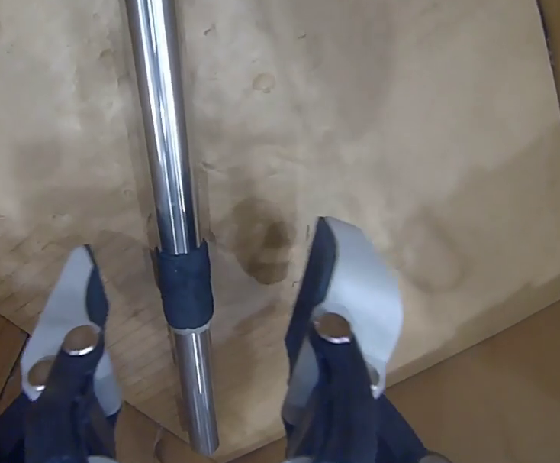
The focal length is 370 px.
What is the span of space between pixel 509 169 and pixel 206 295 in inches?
5.21

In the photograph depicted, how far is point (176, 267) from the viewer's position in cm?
13.1

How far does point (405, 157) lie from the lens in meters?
0.15

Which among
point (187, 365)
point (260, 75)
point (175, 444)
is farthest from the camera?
point (175, 444)

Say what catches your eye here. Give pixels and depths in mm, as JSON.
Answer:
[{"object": "shiny metal rod", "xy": [155, 53], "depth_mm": 99}]

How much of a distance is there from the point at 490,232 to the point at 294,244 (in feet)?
0.29

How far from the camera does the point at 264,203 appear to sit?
0.14 meters

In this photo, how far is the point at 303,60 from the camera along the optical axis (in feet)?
0.40

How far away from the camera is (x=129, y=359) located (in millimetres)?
169

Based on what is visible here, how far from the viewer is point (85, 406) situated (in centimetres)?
6.8

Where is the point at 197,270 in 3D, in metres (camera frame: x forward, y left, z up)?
(0.134, 0.031, -0.015)

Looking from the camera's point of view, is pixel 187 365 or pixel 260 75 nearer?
pixel 260 75

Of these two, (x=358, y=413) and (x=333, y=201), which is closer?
(x=358, y=413)

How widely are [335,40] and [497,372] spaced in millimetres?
171

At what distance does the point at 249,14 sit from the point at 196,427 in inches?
7.02

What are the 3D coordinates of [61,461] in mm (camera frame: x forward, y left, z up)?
(61, 39, -42)

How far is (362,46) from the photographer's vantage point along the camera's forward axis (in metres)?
0.12

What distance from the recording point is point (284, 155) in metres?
0.14
